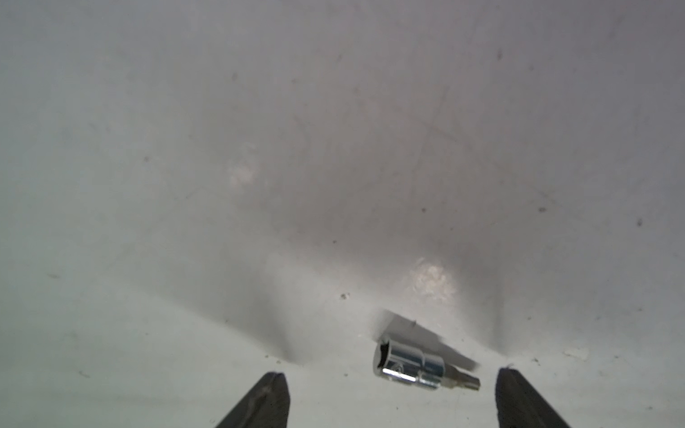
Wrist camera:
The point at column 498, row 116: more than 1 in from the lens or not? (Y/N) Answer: Y
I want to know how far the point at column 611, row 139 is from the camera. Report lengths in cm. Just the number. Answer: 6.4
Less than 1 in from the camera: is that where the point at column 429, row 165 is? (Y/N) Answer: N
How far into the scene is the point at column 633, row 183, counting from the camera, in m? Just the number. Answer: 0.068
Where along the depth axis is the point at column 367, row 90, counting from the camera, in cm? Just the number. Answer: 6.5
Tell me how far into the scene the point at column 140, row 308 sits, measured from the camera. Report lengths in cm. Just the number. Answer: 10.3
